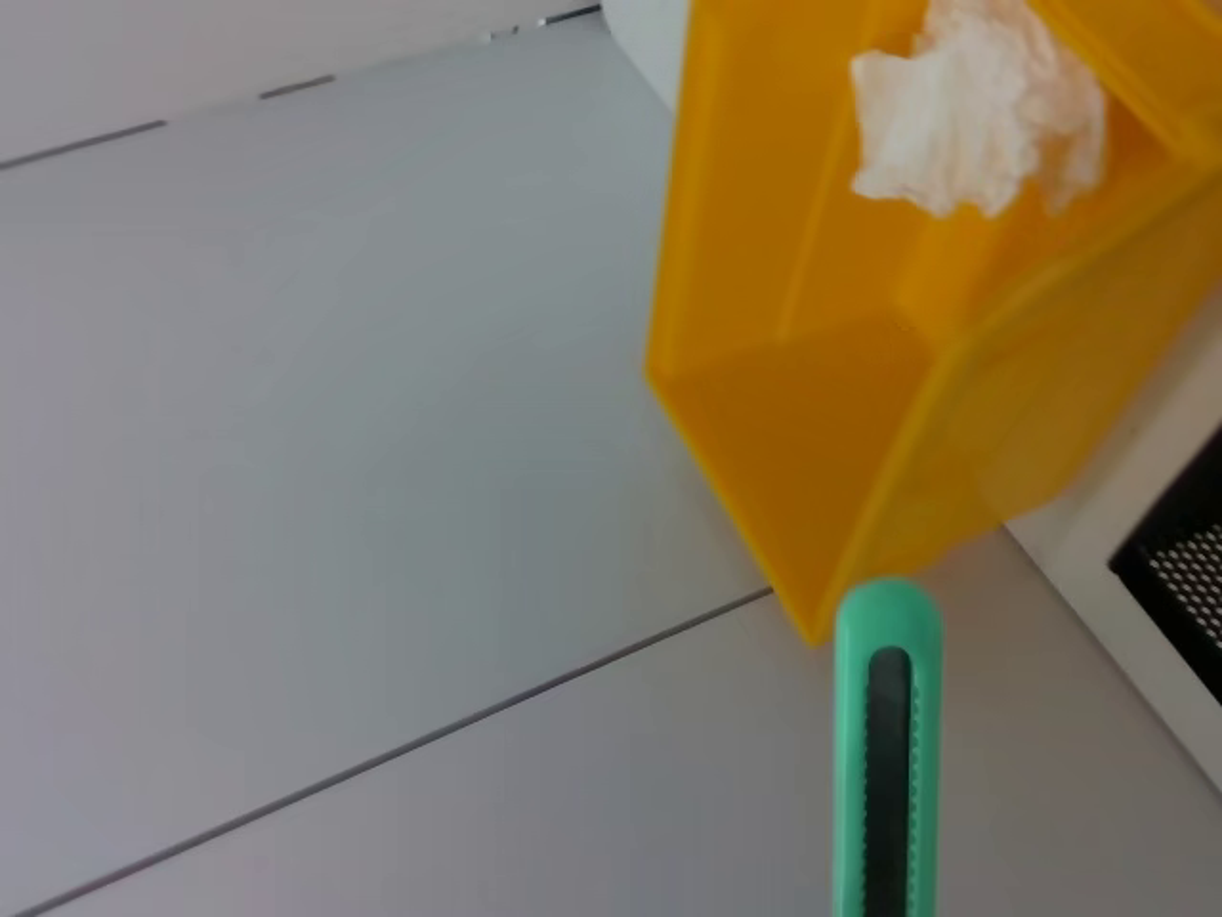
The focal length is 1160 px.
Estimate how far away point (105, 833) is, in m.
0.426
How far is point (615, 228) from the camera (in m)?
0.614
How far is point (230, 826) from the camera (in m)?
0.429
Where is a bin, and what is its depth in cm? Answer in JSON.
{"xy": [884, 377], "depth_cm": 48.5}
